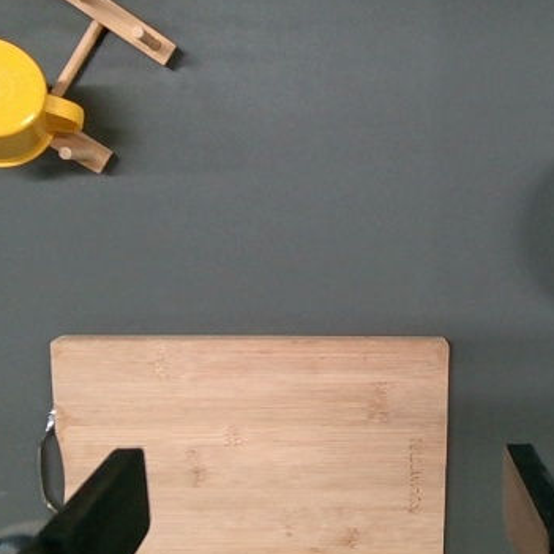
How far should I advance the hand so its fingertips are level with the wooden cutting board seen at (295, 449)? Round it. The wooden cutting board seen at (295, 449): 0.34 m.
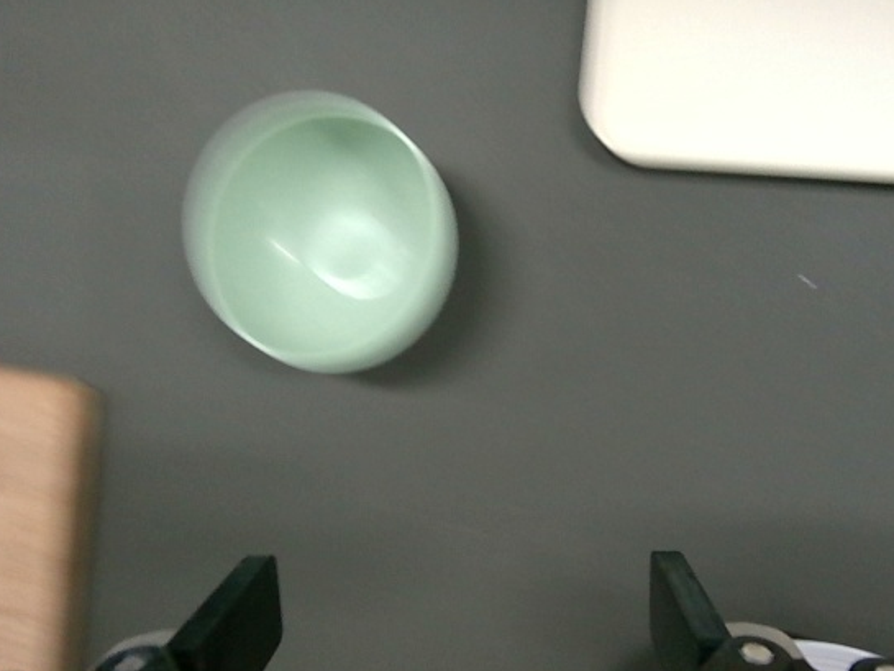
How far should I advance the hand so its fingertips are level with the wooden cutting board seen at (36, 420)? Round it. The wooden cutting board seen at (36, 420): 0.23 m.
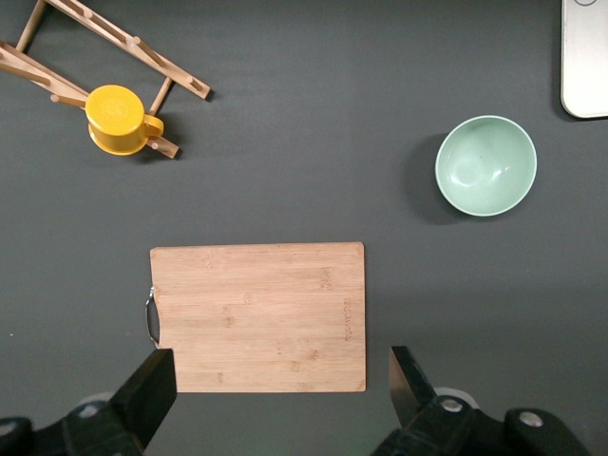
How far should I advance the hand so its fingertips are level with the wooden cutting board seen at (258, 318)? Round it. The wooden cutting board seen at (258, 318): 0.40 m.
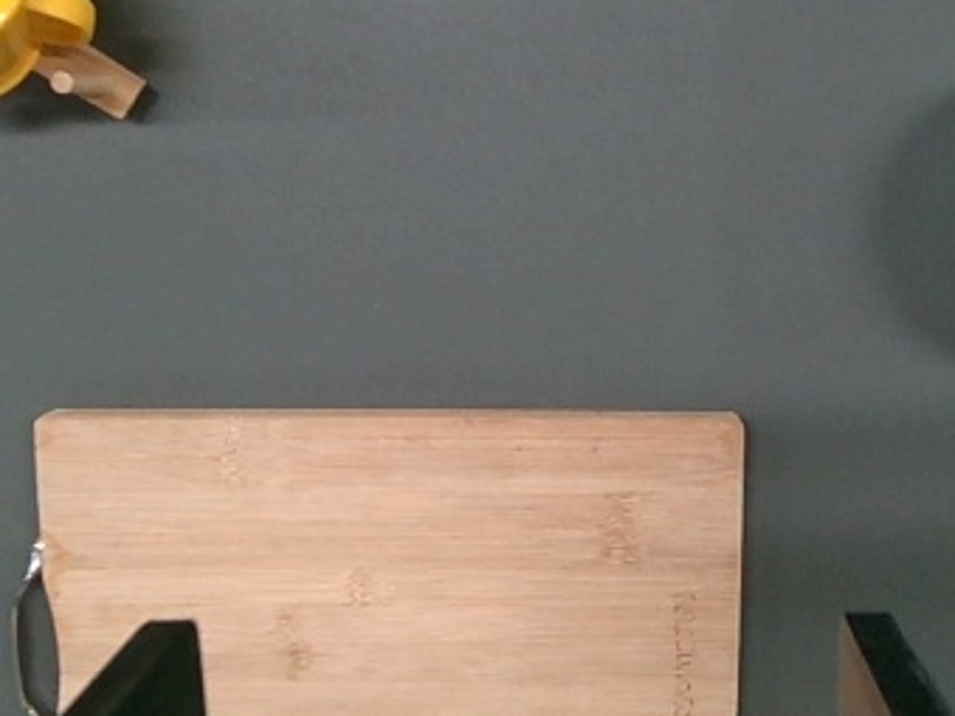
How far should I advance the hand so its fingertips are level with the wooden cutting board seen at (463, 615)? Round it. The wooden cutting board seen at (463, 615): 0.34 m.
